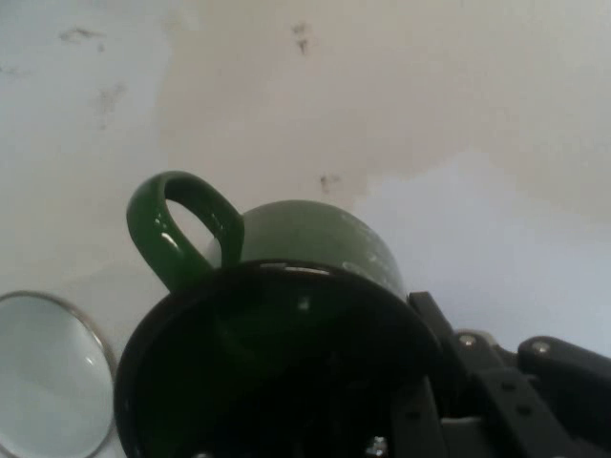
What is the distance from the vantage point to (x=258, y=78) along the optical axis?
298mm

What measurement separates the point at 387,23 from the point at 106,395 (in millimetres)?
248

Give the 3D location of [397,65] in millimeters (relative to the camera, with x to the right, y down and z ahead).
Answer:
(44, -78, 278)

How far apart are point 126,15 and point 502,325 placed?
253 mm

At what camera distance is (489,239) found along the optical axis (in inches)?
10.94

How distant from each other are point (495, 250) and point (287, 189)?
0.108m

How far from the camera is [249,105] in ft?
0.987

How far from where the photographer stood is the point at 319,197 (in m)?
0.297

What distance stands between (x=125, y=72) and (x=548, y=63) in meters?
0.215

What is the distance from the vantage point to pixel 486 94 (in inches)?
10.61

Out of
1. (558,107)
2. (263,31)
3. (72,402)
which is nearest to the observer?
(558,107)

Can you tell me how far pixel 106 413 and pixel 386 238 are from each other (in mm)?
185

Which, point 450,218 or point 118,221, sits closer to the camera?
point 450,218

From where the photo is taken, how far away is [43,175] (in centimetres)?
34.0

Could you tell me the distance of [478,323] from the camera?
0.284 m

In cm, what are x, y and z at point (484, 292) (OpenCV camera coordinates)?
(8.7, 3.1, 28.2)

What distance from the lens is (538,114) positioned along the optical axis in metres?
0.265

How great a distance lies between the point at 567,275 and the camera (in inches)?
10.66

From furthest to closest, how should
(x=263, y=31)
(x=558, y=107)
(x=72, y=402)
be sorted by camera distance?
(x=72, y=402) > (x=263, y=31) > (x=558, y=107)

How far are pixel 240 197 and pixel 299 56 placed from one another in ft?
0.260

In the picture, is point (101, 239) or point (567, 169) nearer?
point (567, 169)

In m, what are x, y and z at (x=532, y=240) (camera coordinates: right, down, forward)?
(0.106, 0.006, 0.273)
